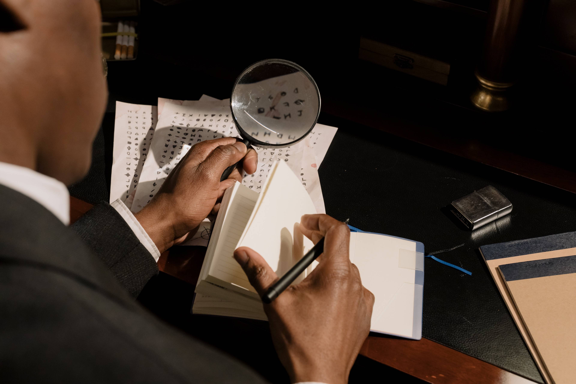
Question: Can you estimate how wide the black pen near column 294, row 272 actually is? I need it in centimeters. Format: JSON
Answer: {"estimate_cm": 1.0}

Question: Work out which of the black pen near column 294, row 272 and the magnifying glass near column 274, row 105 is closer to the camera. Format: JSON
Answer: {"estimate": "black pen"}

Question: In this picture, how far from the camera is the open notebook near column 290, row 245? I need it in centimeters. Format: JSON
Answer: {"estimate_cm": 66.4}

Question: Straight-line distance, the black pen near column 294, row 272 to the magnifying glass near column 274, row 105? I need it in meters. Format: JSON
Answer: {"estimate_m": 0.259}

